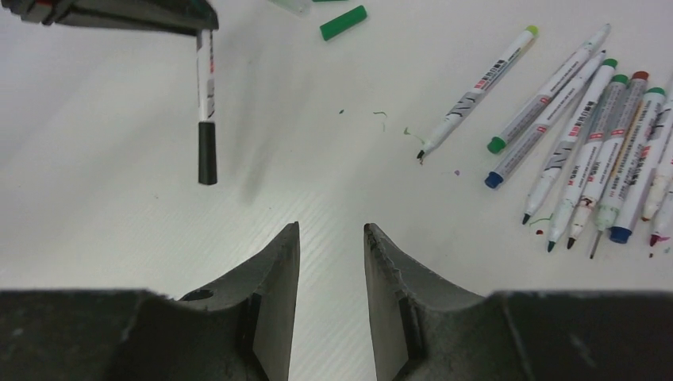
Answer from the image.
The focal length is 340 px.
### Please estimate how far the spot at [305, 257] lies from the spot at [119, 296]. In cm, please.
About 21.5 centimeters

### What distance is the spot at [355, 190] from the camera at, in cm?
About 25.3 centimeters

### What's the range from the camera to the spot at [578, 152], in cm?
About 23.3 centimeters

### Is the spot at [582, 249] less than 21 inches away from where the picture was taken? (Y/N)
Y

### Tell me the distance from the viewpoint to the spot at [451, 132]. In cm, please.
About 25.2 centimeters

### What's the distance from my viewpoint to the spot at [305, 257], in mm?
About 246 millimeters

